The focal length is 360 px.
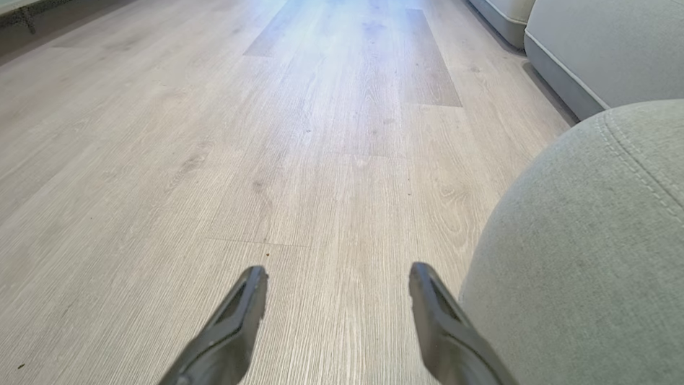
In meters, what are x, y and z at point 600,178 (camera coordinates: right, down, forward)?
(0.166, -0.009, 0.234)

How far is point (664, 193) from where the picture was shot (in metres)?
0.20

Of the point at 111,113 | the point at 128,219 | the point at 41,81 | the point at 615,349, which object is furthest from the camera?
the point at 41,81

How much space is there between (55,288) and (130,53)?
1114 millimetres

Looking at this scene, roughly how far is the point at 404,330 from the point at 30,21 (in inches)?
74.90

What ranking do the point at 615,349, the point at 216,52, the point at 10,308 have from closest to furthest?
the point at 615,349 → the point at 10,308 → the point at 216,52

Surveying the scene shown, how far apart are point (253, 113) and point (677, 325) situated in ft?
3.23

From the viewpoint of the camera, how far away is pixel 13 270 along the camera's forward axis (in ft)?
1.81

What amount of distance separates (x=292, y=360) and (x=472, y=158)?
64.0 cm

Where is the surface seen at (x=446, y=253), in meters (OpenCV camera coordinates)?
(0.183, 0.108, 0.628)

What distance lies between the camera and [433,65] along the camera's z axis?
4.552 feet

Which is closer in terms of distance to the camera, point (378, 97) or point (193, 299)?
point (193, 299)

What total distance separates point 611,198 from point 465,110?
0.93 metres

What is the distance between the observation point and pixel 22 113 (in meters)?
0.96

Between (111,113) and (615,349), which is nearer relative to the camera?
(615,349)

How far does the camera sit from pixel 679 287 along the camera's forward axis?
159 millimetres

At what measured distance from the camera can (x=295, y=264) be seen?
0.59 meters

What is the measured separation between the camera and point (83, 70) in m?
1.21

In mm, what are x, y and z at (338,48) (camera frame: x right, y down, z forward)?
(-13, -579, 1496)

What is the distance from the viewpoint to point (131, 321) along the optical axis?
49.3cm

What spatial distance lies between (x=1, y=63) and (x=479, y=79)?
66.56 inches

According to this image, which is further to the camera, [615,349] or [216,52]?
[216,52]

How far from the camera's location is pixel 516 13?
4.847 feet
